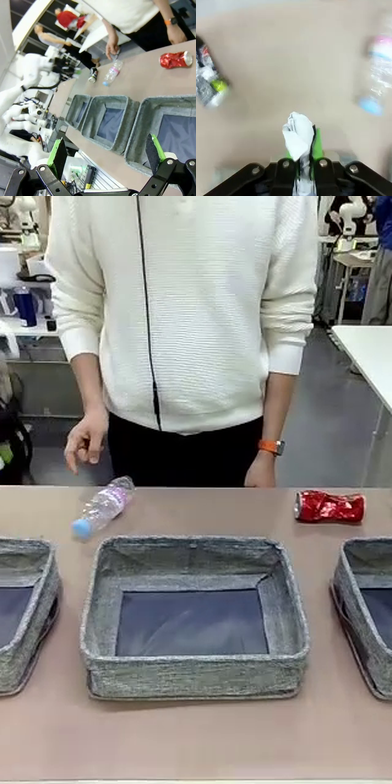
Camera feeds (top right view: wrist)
Tell me which of the small white scrap @ 299,131 and the dark drink can @ 201,70 sits nearer to the lens. That's the small white scrap.
Which is the closer of the two, the spot at 213,85 or the spot at 196,174? The spot at 213,85, I think.
Tell me the distance between the small white scrap @ 299,131 and the dark drink can @ 201,70. Just about 19.6 cm.
what is distance of the spot at 344,125 to the camera The spot at 344,125 sits about 32.9 cm away.
If I'm looking through this camera, how far away is the spot at 215,133? Looks like 32.2 cm.
